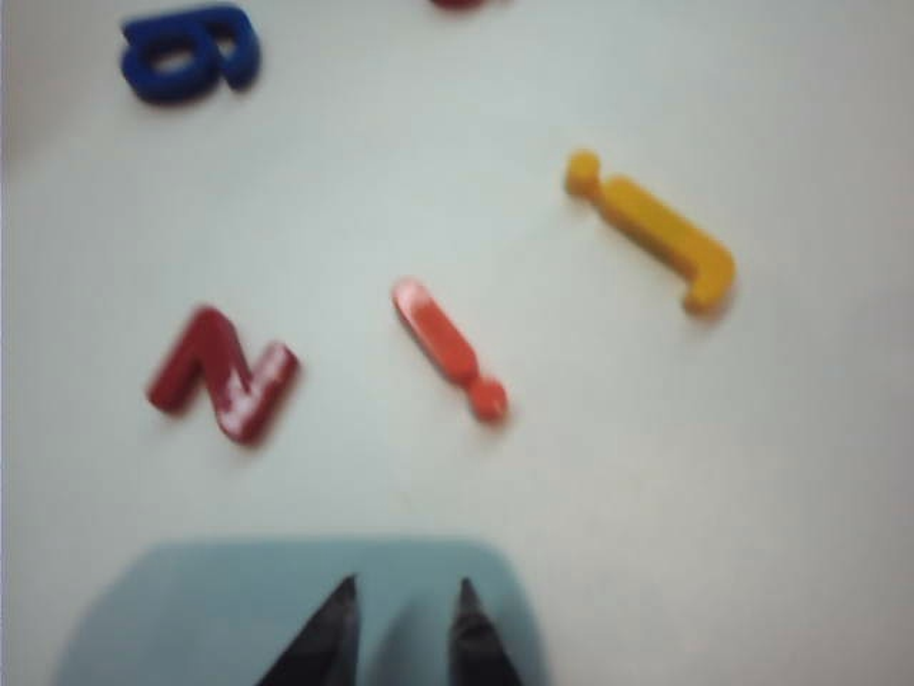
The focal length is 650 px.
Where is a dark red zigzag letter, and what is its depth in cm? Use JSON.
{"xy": [207, 349], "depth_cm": 12.6}
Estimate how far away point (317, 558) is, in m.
0.117
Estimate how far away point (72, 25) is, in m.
0.165
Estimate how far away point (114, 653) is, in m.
0.115
